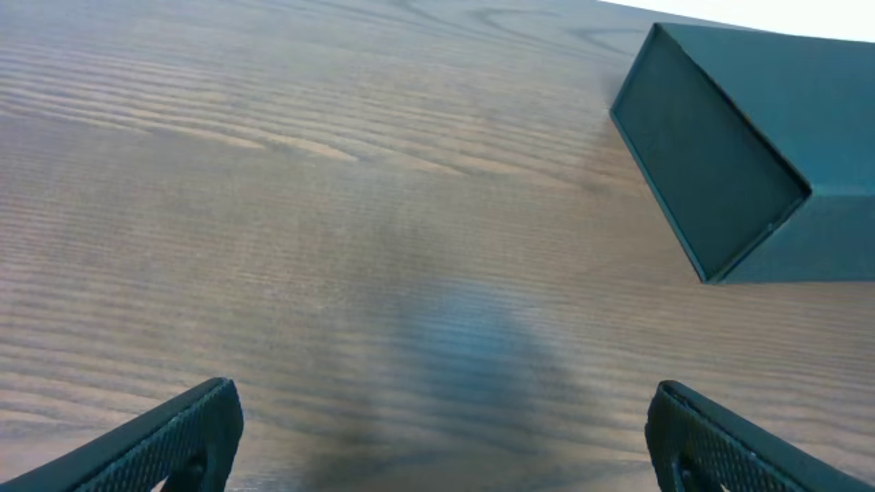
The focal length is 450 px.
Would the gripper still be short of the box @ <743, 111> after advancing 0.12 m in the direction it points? yes
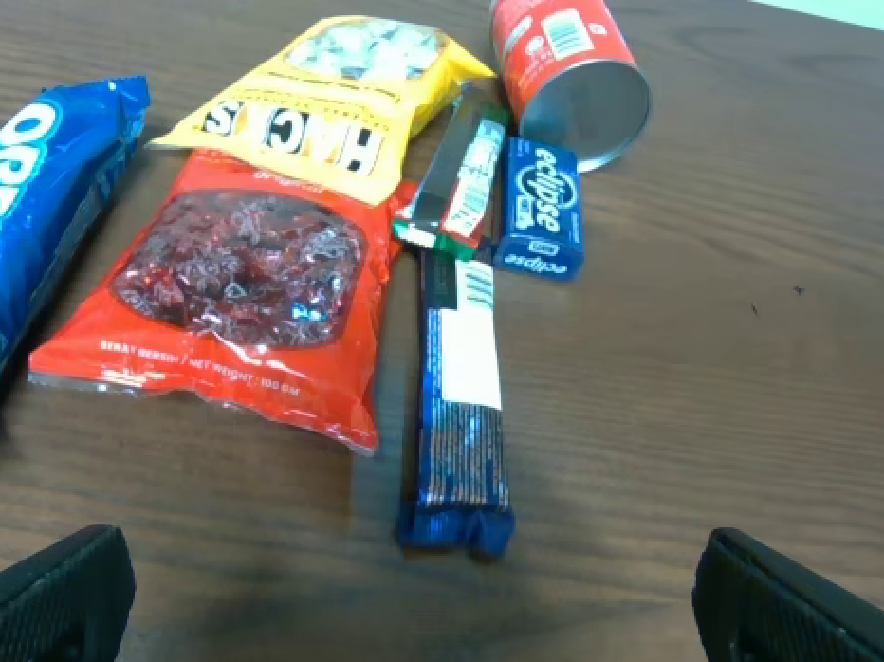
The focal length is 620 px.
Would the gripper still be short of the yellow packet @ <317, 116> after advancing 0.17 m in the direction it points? yes
